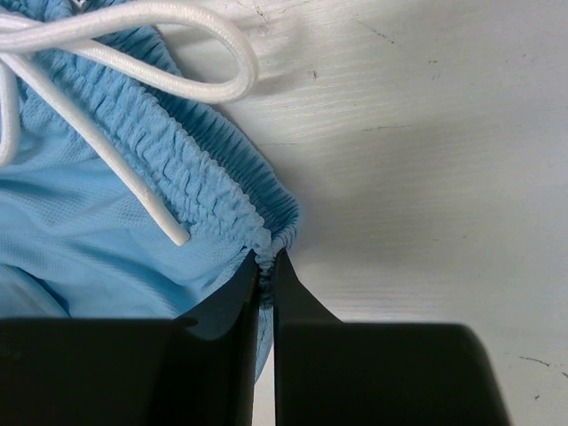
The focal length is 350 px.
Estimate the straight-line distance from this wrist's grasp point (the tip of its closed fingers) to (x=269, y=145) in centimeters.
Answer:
4.8

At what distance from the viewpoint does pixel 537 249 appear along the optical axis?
0.492 feet

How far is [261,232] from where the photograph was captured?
0.467 ft

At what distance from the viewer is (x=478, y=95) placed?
4.72 inches

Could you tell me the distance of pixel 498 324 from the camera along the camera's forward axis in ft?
0.592

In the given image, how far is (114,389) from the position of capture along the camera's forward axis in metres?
0.030

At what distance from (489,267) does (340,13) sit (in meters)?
0.128

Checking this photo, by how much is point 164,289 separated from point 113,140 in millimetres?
90

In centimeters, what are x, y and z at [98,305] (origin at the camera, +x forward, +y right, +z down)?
(22.7, -12.2, 5.8)

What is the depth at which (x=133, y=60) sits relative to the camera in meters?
0.125

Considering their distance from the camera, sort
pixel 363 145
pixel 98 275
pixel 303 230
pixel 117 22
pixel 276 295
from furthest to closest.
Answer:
pixel 98 275
pixel 303 230
pixel 363 145
pixel 117 22
pixel 276 295

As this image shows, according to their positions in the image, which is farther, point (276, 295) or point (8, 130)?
point (8, 130)

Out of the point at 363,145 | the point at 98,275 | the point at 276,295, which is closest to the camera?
the point at 276,295

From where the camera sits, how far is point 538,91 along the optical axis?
115mm

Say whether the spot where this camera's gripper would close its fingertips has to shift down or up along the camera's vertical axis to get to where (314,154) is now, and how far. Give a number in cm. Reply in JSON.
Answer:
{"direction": "up", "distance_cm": 4.4}

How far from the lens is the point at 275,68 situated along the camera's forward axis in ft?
0.429

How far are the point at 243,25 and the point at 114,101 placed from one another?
59 mm

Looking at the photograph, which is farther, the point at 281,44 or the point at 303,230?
the point at 303,230

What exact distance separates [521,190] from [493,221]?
1.7 cm

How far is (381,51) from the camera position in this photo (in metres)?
0.119

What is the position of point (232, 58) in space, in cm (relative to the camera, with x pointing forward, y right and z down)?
(13.2, -2.0, -6.1)

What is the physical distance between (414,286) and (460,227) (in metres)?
0.042

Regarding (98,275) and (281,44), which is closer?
(281,44)

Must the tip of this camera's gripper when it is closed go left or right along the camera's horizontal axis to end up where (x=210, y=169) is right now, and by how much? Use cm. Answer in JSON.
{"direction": "left", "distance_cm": 2.4}

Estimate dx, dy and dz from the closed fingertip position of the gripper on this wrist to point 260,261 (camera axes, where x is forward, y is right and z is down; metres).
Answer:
(-0.021, -0.002, -0.001)

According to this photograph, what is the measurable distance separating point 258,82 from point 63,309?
21.7 cm

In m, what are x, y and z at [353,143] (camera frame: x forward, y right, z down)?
(0.141, 0.028, -0.030)
